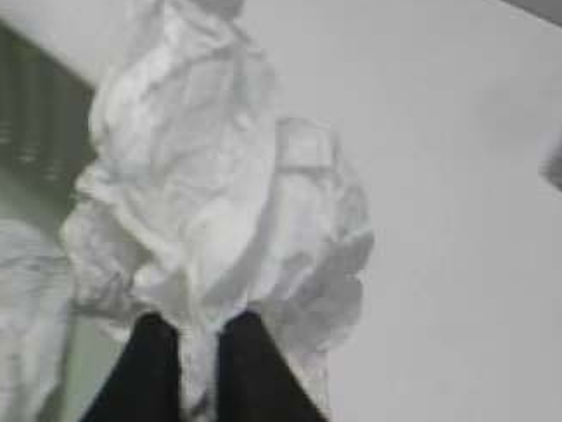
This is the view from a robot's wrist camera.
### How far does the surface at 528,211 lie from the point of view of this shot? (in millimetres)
It's about 366 mm away.

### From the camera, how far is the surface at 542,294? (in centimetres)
Somewhere near 34.4 cm.

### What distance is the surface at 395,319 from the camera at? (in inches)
That's 13.2 in.

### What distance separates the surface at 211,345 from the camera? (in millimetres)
Roughly 113 mm.

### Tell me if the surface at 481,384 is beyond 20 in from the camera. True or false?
False.

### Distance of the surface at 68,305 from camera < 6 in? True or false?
False.

